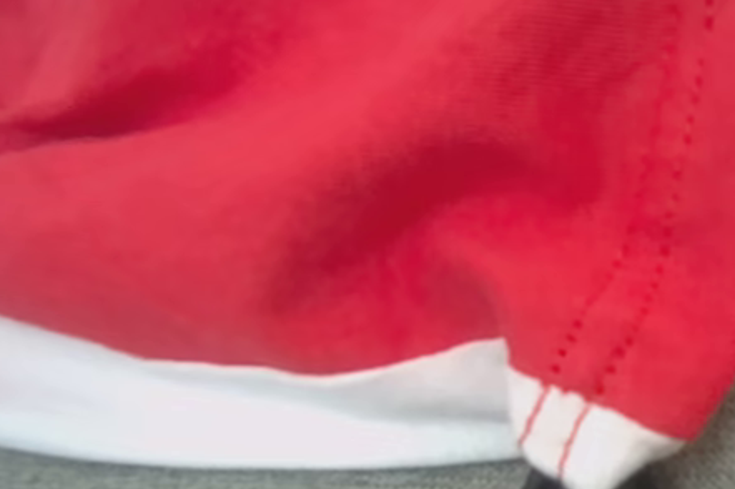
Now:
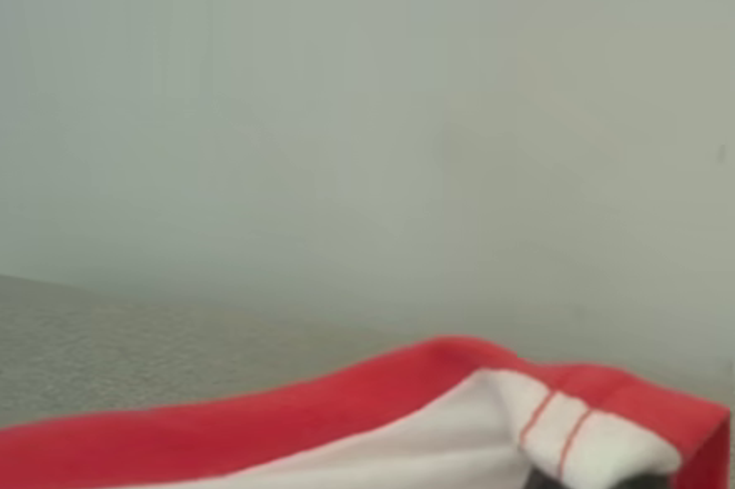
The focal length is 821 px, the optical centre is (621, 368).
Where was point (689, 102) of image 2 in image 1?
out of view
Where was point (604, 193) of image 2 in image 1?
out of view
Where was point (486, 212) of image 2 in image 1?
out of view
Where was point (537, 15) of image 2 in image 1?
out of view
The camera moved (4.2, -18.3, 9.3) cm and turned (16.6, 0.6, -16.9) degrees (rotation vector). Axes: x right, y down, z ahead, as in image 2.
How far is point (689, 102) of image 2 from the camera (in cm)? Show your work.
In image 1: out of view, so can't triangulate
Depth ≈ 37.8 cm
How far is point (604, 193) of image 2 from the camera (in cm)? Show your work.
In image 1: out of view, so can't triangulate
Depth ≈ 41.9 cm
